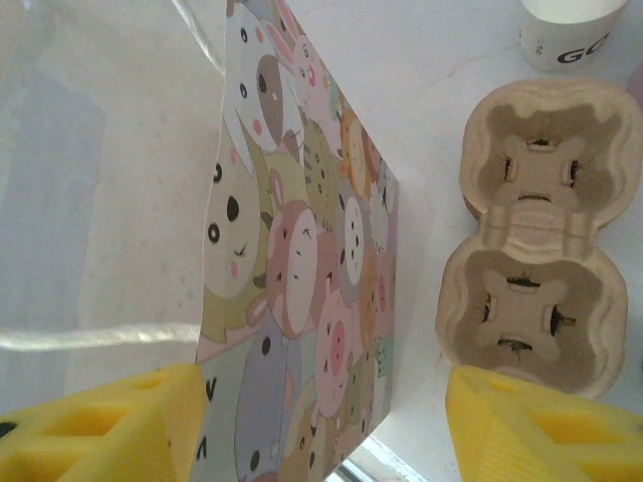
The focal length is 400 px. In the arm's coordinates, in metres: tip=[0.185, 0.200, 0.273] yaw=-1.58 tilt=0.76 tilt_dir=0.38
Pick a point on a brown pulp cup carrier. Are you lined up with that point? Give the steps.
Brown pulp cup carrier: pixel (532, 305)
Spot straight below the gripper: (430, 346)
Error right in the image ≈ 0.077 m
Error up in the image ≈ 0.031 m
Image right, in the arm's axes = (cos(yaw), sin(yaw)) = (cos(-1.58), sin(-1.58)) = (-0.009, -1.000)
Image up, in the arm's axes = (-sin(yaw), cos(yaw)) = (1.000, -0.009)
Move = error right * image right + error up * image up = 0.077 * (-0.009, -1.000) + 0.031 * (1.000, -0.009) = (0.030, -0.077) m
Target = tip + move = (0.185, 0.200) + (0.030, -0.077) = (0.215, 0.123) m
Distance to move = sqrt(0.030^2 + (-0.077)^2) = 0.083 m
Lined up (within 0.02 m)? 0.083 >= 0.02, so no
